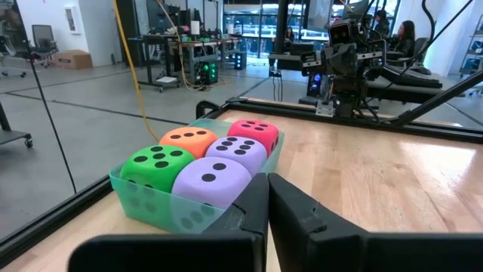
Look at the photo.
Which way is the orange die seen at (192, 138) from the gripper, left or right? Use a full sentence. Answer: Measured against the claw, the orange die seen at (192, 138) lies left.
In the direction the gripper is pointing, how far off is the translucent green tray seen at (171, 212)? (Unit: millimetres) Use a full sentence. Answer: Along where the gripper points, the separation between its tips and the translucent green tray seen at (171, 212) is 151 mm.
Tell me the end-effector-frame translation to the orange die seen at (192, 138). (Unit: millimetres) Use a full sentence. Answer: In the end effector's frame, the offset from the fingertips to the orange die seen at (192, 138) is 92 mm left, 76 mm down and 265 mm forward.
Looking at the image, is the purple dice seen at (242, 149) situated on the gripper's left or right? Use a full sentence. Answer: The side of the gripper that the purple dice seen at (242, 149) is on is the left.
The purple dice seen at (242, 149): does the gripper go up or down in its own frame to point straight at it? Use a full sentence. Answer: In the tool frame, pointing straight at the purple dice seen at (242, 149) requires the gripper to move down.
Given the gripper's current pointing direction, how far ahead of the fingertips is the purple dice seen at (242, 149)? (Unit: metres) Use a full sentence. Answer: The remaining forward travel before the fingers are even with the purple dice seen at (242, 149) is 0.233 m.
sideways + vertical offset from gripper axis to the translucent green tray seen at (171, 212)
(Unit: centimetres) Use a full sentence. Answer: Aligning the claw with the translucent green tray seen at (171, 212) in the gripper's frame takes 9.8 cm left and 13.0 cm down.
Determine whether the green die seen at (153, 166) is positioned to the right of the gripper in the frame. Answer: no
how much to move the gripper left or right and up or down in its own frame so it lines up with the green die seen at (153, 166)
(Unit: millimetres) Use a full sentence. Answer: The alignment correction needed for the green die seen at (153, 166) in the gripper frame is 122 mm left and 80 mm down.
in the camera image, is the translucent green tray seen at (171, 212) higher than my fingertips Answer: No.
